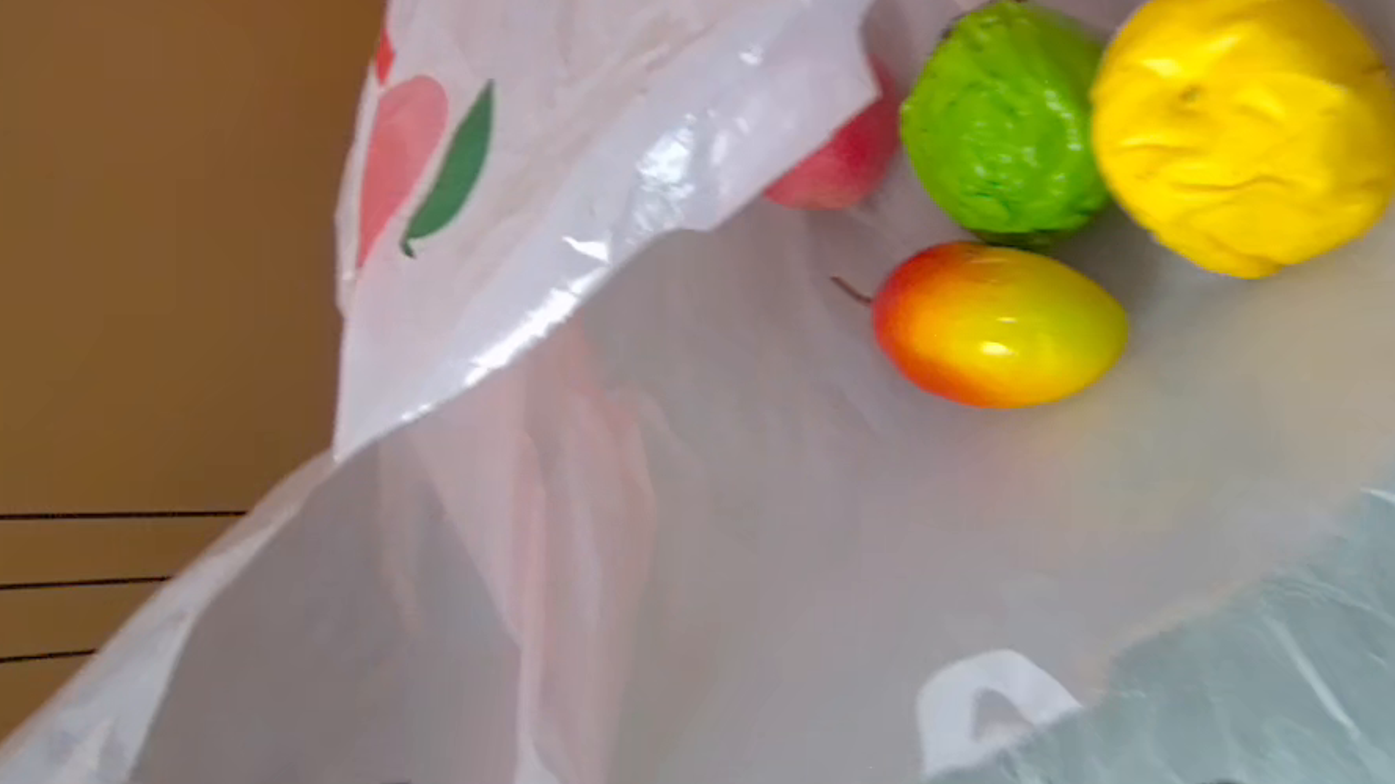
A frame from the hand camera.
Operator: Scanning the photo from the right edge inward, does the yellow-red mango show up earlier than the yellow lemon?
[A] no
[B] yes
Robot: [A]
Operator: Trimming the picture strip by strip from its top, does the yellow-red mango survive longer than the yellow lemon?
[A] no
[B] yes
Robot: [B]
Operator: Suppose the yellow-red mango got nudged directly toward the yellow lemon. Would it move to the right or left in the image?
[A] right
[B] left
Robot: [A]
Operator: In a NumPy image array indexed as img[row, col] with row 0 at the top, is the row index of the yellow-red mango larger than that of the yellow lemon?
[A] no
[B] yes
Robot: [B]
